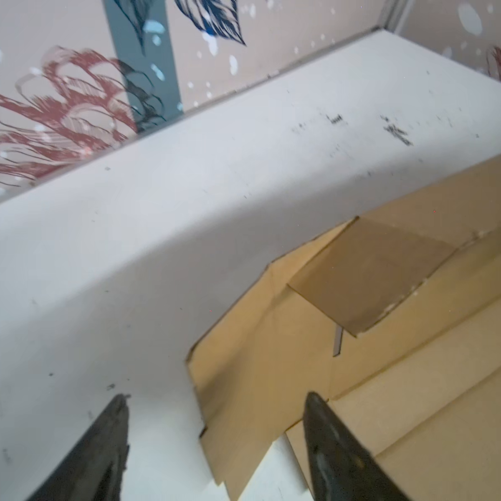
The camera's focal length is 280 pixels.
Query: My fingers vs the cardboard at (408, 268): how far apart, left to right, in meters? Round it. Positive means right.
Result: 0.08
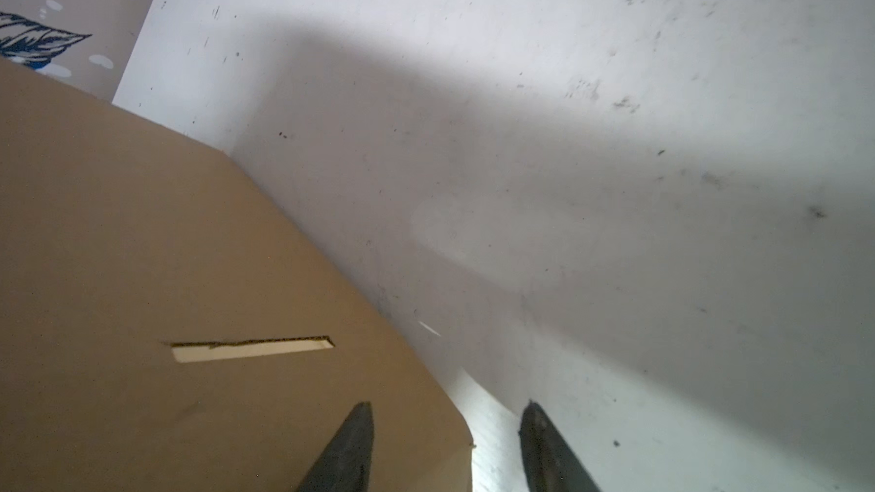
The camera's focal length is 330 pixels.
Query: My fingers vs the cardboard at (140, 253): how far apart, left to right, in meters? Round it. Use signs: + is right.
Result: -0.11
